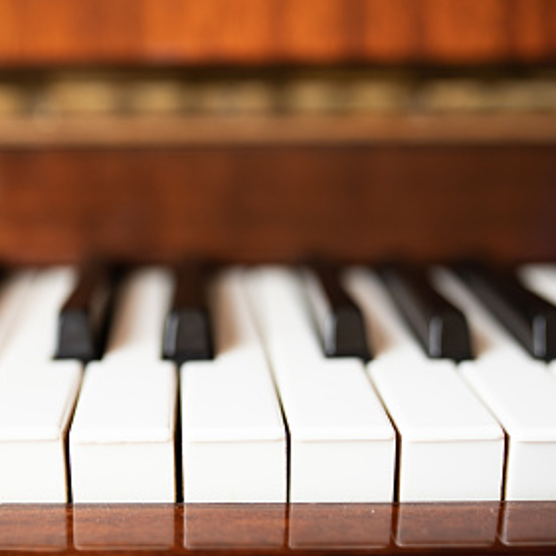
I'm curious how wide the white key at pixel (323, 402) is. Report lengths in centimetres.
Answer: 2.3 centimetres
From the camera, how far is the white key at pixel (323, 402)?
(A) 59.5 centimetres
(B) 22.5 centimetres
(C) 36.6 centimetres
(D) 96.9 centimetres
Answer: (C) 36.6 centimetres
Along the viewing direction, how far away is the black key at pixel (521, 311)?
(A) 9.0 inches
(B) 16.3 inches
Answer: (B) 16.3 inches
